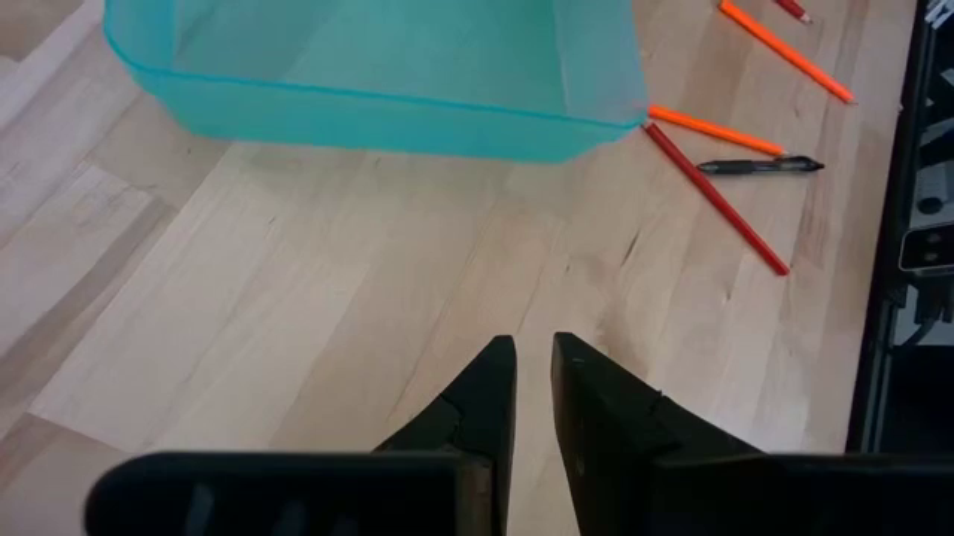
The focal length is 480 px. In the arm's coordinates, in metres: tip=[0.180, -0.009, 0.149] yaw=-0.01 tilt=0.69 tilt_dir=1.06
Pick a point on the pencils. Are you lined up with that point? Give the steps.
Pencils: pixel (722, 203)
Spot straight below the gripper: (386, 377)
Error right in the picture ≈ 0.247 m
Error up in the picture ≈ 0.133 m
Picture right, in the arm's axes = (cos(yaw), sin(yaw)) = (cos(-0.01), sin(-0.01)) = (1.000, -0.010)
Picture up, in the arm's axes = (-sin(yaw), cos(yaw)) = (0.010, 1.000)
Move = error right × picture right + error up × picture up = 0.247 × (1.000, -0.010) + 0.133 × (0.010, 1.000) = (0.248, 0.131) m
Target = tip + move = (0.180, -0.009) + (0.248, 0.131) = (0.428, 0.122) m
Length of the move = √(0.248² + 0.131²) = 0.280 m
Lined up (within 0.02 m)? 0.280 ≥ 0.02, so no
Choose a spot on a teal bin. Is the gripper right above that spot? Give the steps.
Teal bin: pixel (373, 75)
Spot straight below the gripper: (386, 377)
Error right in the picture ≈ -0.019 m
Error up in the picture ≈ 0.180 m
Picture right, in the arm's axes = (cos(yaw), sin(yaw)) = (cos(-0.01), sin(-0.01)) = (1.000, -0.010)
Picture up, in the arm's axes = (-sin(yaw), cos(yaw)) = (0.010, 1.000)
Move = error right × picture right + error up × picture up = -0.019 × (1.000, -0.010) + 0.180 × (0.010, 1.000) = (-0.017, 0.180) m
Target = tip + move = (0.180, -0.009) + (-0.017, 0.180) = (0.163, 0.171) m
Length of the move = √((-0.017)² + 0.180²) = 0.181 m
Lined up (within 0.02 m)? 0.181 ≥ 0.02, so no
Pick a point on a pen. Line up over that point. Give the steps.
Pen: pixel (760, 166)
Spot straight below the gripper: (386, 377)
Error right in the picture ≈ 0.292 m
Error up in the picture ≈ 0.171 m
Picture right, in the arm's axes = (cos(yaw), sin(yaw)) = (cos(-0.01), sin(-0.01)) = (1.000, -0.010)
Picture up, in the arm's axes = (-sin(yaw), cos(yaw)) = (0.010, 1.000)
Move = error right × picture right + error up × picture up = 0.292 × (1.000, -0.010) + 0.171 × (0.010, 1.000) = (0.294, 0.168) m
Target = tip + move = (0.180, -0.009) + (0.294, 0.168) = (0.474, 0.159) m
Length of the move = √(0.294² + 0.168²) = 0.339 m
Lined up before moving (within 0.02 m)? 0.339 ≥ 0.02, so no
